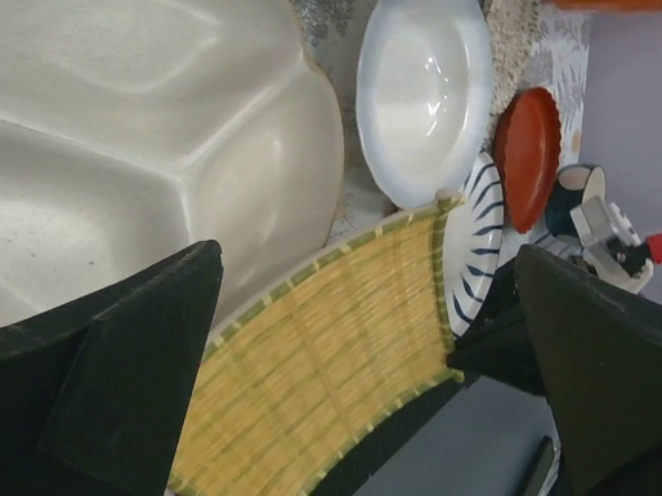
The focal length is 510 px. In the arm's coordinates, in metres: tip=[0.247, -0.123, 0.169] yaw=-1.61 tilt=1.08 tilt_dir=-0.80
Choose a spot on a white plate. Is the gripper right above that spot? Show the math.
White plate: pixel (424, 76)
Going straight down, the gripper lands at: (154, 199)
Gap right in the picture: about 0.244 m
Gap up in the picture: about 0.062 m
Picture right, in the arm's axes = (cos(yaw), sin(yaw)) = (cos(-1.61), sin(-1.61)) = (-0.039, -0.999)
Picture up, in the arm's axes = (-sin(yaw), cos(yaw)) = (0.999, -0.039)
Move = gap right * picture right + gap up * picture up = 0.244 * (-0.039, -0.999) + 0.062 * (0.999, -0.039) = (0.052, -0.246) m
New position = tip + move = (0.247, -0.123) + (0.052, -0.246) = (0.299, -0.369) m
Length of the move = sqrt(0.052^2 + (-0.246)^2) = 0.251 m
Lined up (within 0.02 m)? 0.251 >= 0.02, so no
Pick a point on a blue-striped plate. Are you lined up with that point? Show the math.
Blue-striped plate: pixel (475, 222)
Going straight down, the gripper lands at: (154, 199)
Gap right in the picture: about 0.361 m
Gap up in the picture: about -0.084 m
Picture right, in the arm's axes = (cos(yaw), sin(yaw)) = (cos(-1.61), sin(-1.61)) = (-0.039, -0.999)
Picture up, in the arm's axes = (-sin(yaw), cos(yaw)) = (0.999, -0.039)
Move = gap right * picture right + gap up * picture up = 0.361 * (-0.039, -0.999) + (-0.084) * (0.999, -0.039) = (-0.098, -0.357) m
New position = tip + move = (0.247, -0.123) + (-0.098, -0.357) = (0.149, -0.480) m
Length of the move = sqrt((-0.098)^2 + (-0.357)^2) = 0.370 m
Lined up (within 0.02 m)? 0.370 >= 0.02, so no
